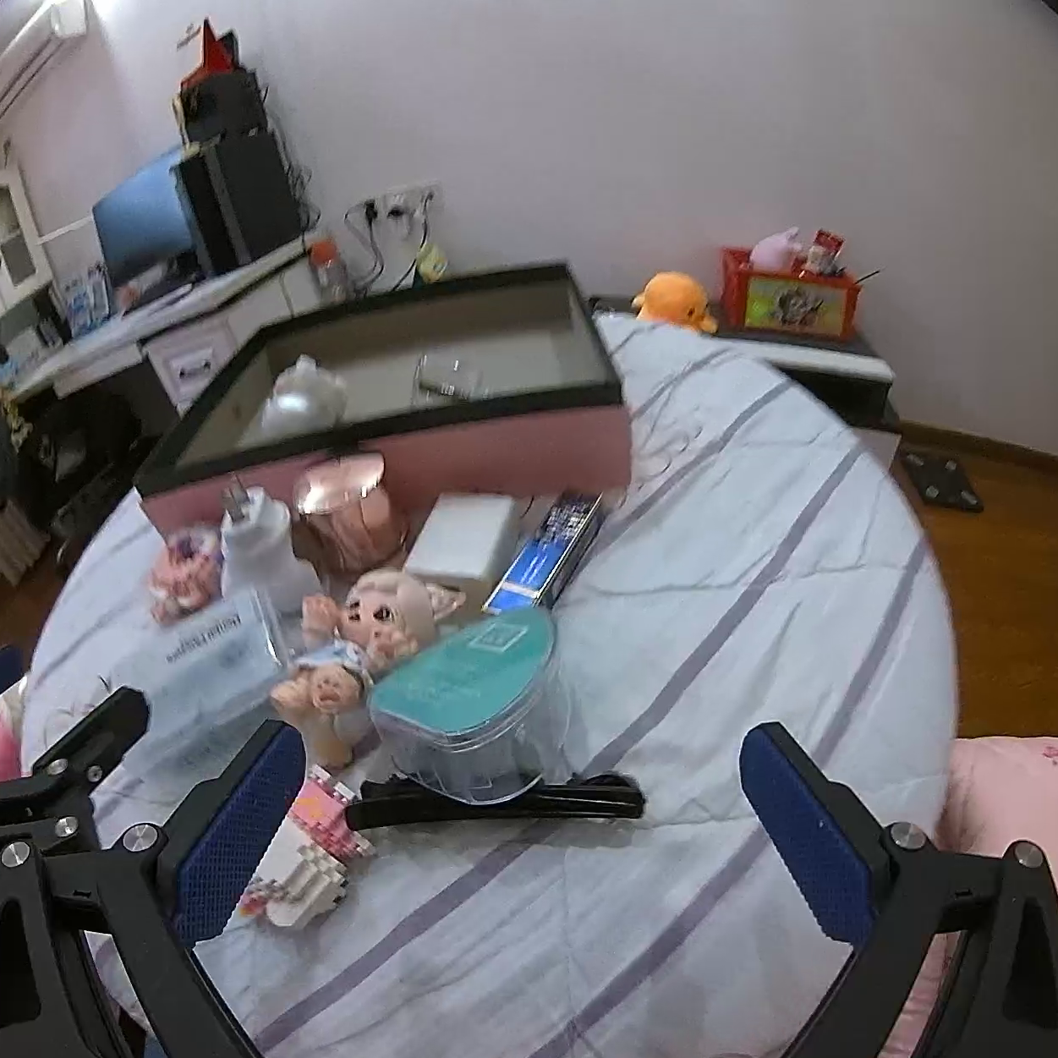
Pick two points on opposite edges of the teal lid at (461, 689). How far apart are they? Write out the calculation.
Real size ~ 5.4 cm
Opposite edges: (404, 722), (554, 637)
Apparent size = sqrt((554 - 404)**2 + (722 - 637)**2) = 172 px
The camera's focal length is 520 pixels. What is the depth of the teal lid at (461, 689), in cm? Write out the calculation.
Distance = focal length * real size / apparent size = 520 * 5.4 / 172 = 16.3 cm
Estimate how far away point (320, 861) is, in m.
0.140
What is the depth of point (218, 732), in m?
0.176
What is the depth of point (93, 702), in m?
0.207
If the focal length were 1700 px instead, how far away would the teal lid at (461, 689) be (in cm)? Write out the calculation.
Distance = focal length * real size / apparent size = 1700 * 5.4 / 172 = 53.4 cm
